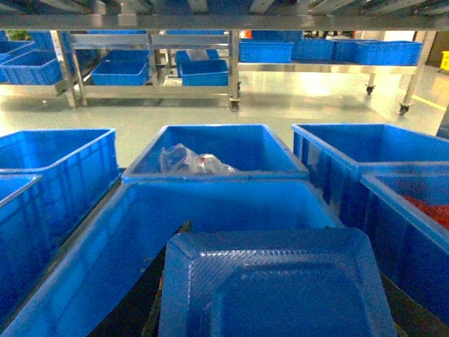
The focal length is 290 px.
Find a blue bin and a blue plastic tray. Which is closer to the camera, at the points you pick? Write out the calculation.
Blue bin: pixel (137, 221), depth ≈ 50.7 cm
Blue plastic tray: pixel (306, 282), depth ≈ 6.3 cm
Depths: 6.3 < 50.7
Answer: blue plastic tray
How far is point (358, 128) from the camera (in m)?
0.971
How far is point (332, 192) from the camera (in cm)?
65.3
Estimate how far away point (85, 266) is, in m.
0.317
